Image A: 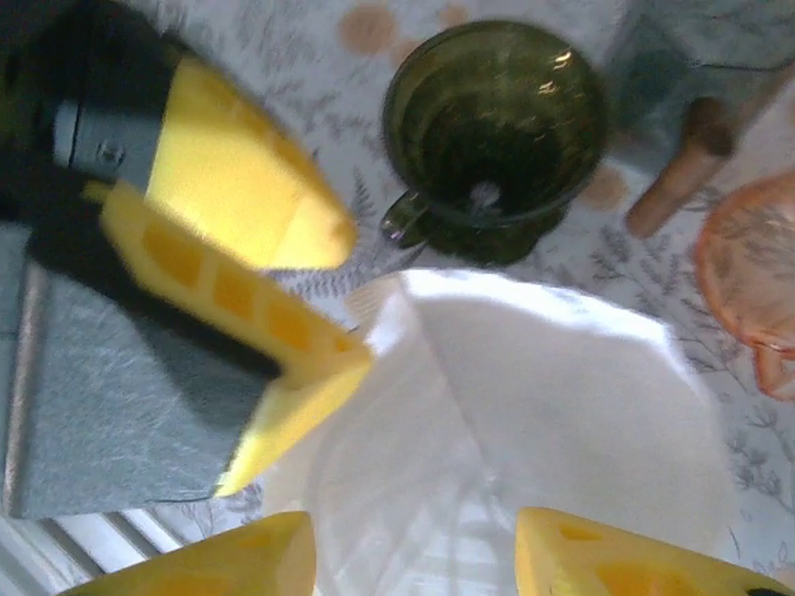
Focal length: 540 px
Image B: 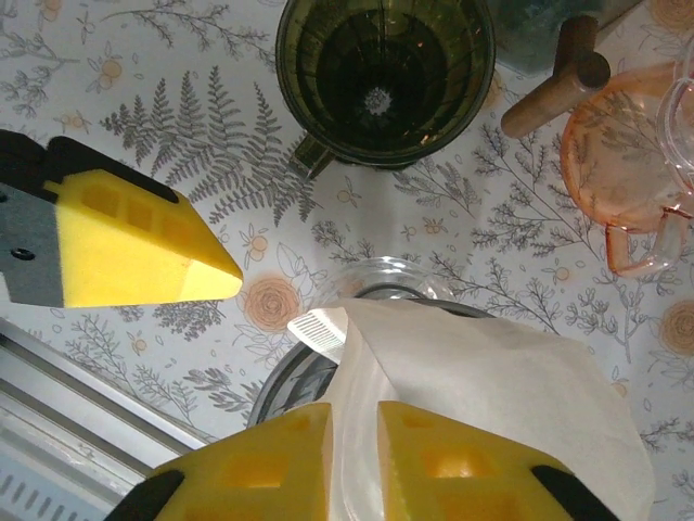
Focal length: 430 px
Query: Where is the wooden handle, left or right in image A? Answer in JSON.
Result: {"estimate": "right"}
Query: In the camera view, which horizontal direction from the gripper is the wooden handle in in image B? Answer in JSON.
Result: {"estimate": "right"}
